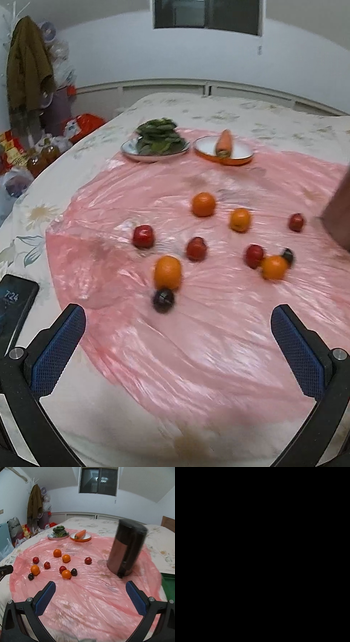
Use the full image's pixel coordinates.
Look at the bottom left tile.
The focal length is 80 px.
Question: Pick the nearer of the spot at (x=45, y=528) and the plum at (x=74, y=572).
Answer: plum at (x=74, y=572)

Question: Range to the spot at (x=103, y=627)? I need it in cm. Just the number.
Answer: 14.9

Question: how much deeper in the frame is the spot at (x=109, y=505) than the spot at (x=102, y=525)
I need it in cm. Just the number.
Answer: 60.2

